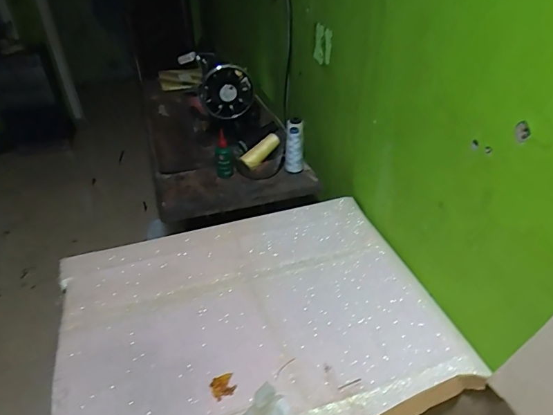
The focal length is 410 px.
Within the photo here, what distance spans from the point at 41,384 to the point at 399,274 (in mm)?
1245

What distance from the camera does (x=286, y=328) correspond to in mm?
653

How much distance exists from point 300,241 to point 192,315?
0.25 m

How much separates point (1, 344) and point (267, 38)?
140.3cm

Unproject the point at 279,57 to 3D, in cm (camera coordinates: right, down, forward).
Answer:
(1.0, -47.7, 129.8)

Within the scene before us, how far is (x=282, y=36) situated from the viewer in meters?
1.18

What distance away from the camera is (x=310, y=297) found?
70.7 cm

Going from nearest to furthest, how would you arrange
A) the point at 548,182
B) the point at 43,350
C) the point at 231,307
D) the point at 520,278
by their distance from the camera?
1. the point at 548,182
2. the point at 520,278
3. the point at 231,307
4. the point at 43,350

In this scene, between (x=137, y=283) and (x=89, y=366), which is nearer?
(x=89, y=366)

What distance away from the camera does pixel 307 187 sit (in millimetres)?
972

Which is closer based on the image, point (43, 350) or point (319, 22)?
point (319, 22)

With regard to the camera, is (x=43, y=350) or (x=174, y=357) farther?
(x=43, y=350)

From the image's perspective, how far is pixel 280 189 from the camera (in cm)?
96.9

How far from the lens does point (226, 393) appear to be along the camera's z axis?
0.57m

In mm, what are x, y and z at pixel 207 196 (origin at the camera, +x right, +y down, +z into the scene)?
(-162, -25, 960)

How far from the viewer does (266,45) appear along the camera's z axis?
126.6cm

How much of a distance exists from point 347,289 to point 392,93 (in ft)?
1.15

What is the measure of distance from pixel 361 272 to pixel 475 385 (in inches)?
11.77

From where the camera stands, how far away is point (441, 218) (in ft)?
2.10

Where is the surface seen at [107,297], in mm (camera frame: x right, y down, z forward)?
(-299, 160, 722)

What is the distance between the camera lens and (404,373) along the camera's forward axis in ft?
1.92

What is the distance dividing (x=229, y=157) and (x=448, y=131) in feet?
1.73

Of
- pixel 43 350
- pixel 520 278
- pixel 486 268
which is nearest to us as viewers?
pixel 520 278
